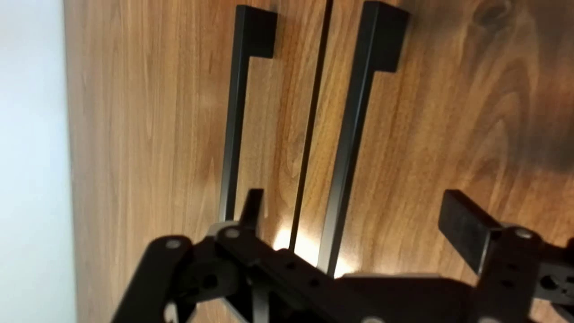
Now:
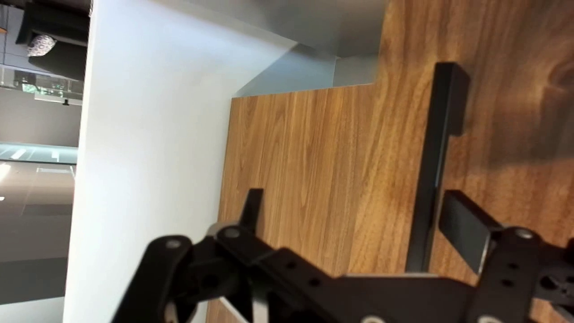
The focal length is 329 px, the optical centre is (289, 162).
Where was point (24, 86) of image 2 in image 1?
out of view
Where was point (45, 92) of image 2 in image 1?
out of view
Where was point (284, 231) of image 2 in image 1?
[133, 170]
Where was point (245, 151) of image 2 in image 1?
[86, 63]
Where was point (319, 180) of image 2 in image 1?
[163, 104]
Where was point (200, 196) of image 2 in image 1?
[38, 124]
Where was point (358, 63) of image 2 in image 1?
out of view
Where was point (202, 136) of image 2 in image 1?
[24, 39]
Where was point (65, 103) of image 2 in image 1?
out of view
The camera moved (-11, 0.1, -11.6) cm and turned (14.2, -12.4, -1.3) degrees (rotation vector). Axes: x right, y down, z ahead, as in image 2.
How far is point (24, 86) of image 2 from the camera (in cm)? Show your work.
Match in image 1: out of view, so can't triangulate
Depth ≈ 390.3 cm
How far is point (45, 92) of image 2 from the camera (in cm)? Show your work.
Match in image 1: out of view, so can't triangulate
Depth ≈ 401.0 cm
